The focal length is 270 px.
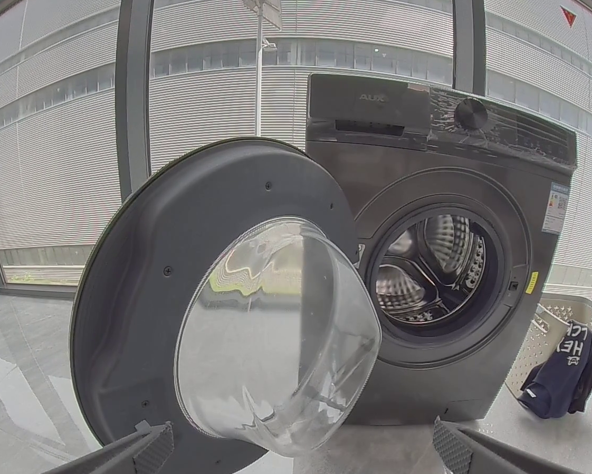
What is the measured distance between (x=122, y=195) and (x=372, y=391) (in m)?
1.278

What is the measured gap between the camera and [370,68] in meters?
1.120

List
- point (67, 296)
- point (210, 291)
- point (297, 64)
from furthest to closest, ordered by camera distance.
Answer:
point (67, 296), point (297, 64), point (210, 291)

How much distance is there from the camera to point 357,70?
3.689 feet

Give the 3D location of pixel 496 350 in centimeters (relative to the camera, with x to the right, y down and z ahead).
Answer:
(51.5, 26.8, 55.8)

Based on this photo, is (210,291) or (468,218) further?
(468,218)

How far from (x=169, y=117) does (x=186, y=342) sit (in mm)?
1292

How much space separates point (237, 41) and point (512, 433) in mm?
1823

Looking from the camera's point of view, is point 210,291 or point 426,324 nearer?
point 210,291

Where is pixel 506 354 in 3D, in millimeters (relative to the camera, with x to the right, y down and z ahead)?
(553, 282, 560)

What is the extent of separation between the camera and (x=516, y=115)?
43.9cm

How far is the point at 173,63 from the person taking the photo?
1.149m

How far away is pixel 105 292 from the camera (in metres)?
0.185

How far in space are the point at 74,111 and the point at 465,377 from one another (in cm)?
202.2

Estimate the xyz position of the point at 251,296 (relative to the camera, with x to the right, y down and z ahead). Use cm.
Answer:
(-4.5, 5.9, 26.9)

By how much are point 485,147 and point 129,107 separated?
1.302 m

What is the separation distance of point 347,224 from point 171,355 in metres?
0.311

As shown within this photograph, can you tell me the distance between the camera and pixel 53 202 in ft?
4.318

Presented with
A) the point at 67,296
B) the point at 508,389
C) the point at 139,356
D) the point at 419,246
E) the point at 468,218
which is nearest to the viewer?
the point at 139,356

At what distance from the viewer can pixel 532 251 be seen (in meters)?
0.496

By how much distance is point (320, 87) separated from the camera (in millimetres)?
463

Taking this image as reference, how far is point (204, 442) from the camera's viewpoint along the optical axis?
246 millimetres

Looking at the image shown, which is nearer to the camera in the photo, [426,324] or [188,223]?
[188,223]
